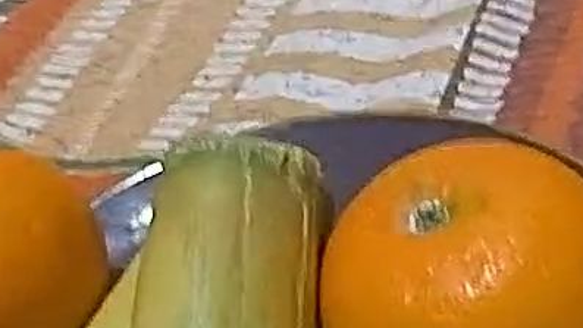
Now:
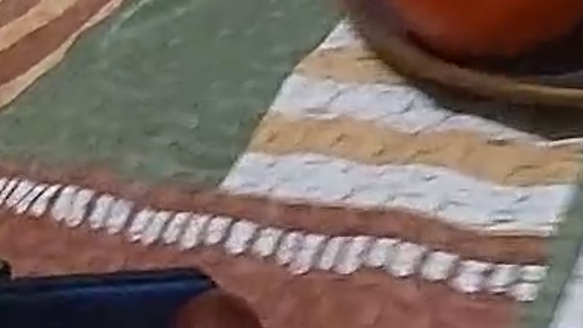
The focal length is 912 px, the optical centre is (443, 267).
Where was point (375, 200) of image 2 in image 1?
out of view
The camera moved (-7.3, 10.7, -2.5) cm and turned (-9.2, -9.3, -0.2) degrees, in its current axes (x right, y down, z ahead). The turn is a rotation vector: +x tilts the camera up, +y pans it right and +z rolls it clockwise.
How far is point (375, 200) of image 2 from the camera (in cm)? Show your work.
Match in image 1: out of view, so can't triangulate
Estimated depth ≈ 18.8 cm
